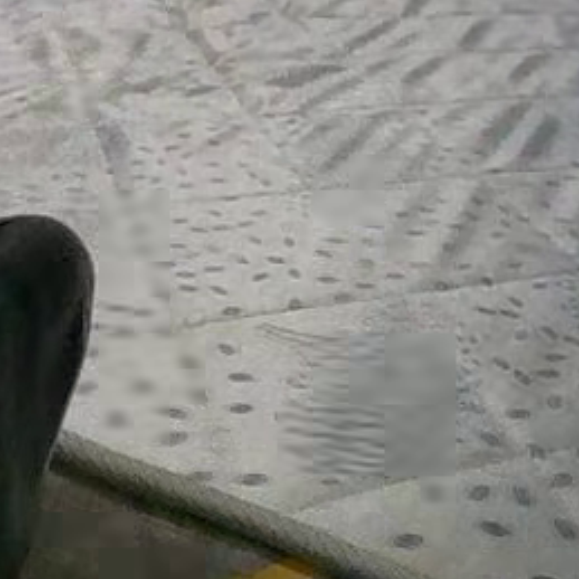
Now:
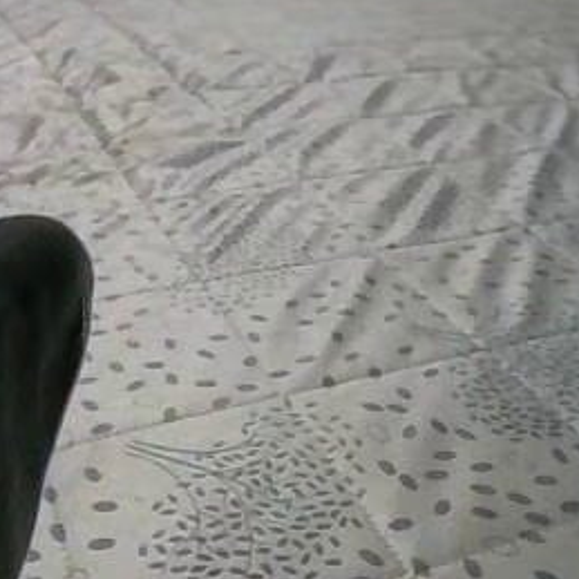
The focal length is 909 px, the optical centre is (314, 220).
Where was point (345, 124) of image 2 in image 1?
[444, 56]
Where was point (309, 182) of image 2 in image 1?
[412, 107]
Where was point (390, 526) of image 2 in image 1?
[506, 414]
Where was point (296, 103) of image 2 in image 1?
[394, 35]
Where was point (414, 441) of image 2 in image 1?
[526, 343]
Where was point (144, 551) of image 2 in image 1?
[279, 417]
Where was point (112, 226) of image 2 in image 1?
[225, 136]
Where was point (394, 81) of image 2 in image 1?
[490, 21]
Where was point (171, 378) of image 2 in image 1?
[293, 273]
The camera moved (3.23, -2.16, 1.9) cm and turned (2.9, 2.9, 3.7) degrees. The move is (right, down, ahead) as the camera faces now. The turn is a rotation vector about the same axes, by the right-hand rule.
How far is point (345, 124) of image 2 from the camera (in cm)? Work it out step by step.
Match in image 1: (444, 56)
Lens distortion: small
Without the rotation = (444, 56) rotated by (-2.9, -2.9, -3.7) degrees = (387, 97)
Disparity in x = 387 - 345 = 42 px
Pixels from centre = 387 - 314 = 73 px
Depth = (focal length * move right - pixels from centre * move ahead) / disparity = (909 * 3.23 - 73 * 1.9) / 42 = (2936.07 - 138.7) / 42 = 2797.37 / 42 = 66.6 cm
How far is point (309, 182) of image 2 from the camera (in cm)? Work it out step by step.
Match in image 1: (412, 107)
Lens distortion: small
Without the rotation = (412, 107) rotated by (-2.9, -2.9, -3.7) degrees = (359, 149)
Disparity in x = 359 - 309 = 50 px
Pixels from centre = 359 - 314 = 45 px
Depth = (focal length * move right - pixels from centre * move ahead) / disparity = (909 * 3.23 - 45 * 1.9) / 50 = (2936.07 - 85.5) / 50 = 2850.57 / 50 = 57.0 cm
